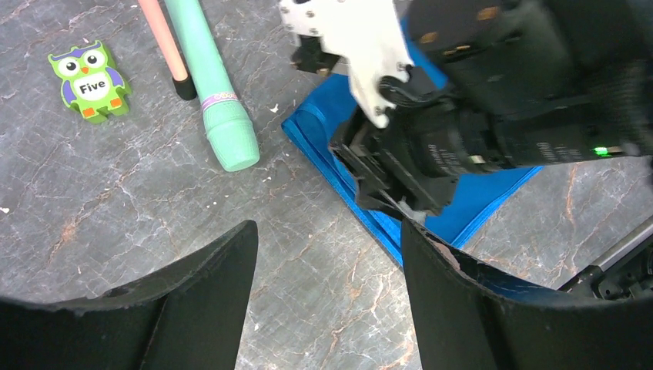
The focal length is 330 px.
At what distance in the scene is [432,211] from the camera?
237 millimetres

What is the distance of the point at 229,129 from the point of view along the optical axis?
1.003 ft

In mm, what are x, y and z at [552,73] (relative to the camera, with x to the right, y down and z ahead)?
(83, -42, 124)

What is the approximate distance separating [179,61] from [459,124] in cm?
25.6

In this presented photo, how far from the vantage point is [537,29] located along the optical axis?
11.2 cm

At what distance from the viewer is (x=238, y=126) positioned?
0.309m

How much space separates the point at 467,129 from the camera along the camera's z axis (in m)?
0.178

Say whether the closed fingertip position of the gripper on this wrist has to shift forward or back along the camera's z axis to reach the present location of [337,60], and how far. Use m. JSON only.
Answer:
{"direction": "forward", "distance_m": 0.037}

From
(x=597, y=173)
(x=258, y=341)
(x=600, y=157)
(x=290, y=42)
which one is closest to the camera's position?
(x=600, y=157)

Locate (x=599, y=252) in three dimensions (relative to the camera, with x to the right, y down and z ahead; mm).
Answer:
(342, 85, 421)

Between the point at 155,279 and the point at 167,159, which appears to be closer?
the point at 155,279

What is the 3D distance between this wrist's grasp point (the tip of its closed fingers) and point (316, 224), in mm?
209

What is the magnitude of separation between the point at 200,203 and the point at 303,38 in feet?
0.711

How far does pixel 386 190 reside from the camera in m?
0.233

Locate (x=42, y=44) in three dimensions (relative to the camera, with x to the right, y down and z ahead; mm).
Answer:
(-284, -139, 324)

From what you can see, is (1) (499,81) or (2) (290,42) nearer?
(1) (499,81)

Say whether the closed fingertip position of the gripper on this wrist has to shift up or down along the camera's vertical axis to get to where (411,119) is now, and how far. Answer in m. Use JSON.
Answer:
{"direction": "up", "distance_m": 0.060}

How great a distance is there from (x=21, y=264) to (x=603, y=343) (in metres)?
0.414

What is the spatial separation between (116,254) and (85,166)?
3.60 inches

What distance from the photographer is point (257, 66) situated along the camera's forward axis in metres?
0.363

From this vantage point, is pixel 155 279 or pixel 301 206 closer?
pixel 155 279

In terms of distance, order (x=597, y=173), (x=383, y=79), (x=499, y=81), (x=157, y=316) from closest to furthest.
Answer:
1. (x=157, y=316)
2. (x=499, y=81)
3. (x=383, y=79)
4. (x=597, y=173)

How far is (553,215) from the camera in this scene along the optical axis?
414 millimetres

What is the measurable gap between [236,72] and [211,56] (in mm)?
38

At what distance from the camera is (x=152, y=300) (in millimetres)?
66

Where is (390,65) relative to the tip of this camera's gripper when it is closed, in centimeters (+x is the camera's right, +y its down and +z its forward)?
(3.8, -9.3, 5.6)

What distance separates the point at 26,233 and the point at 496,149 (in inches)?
15.59
